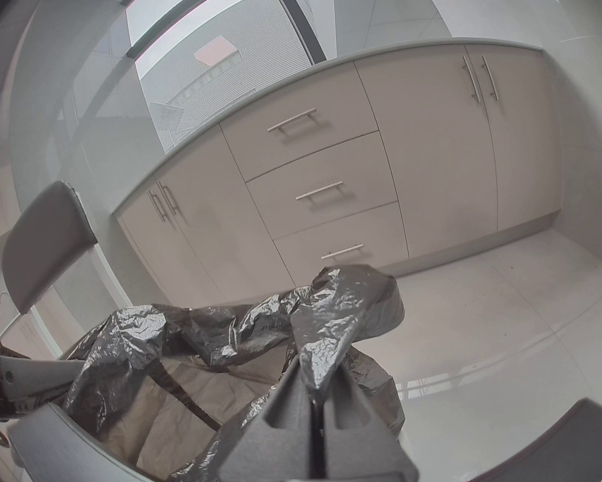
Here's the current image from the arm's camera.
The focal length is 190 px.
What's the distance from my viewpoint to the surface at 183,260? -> 82.2 cm
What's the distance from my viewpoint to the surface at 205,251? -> 77.6 cm
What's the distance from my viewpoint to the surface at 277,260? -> 73.2 cm
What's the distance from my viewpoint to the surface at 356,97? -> 46.4 cm
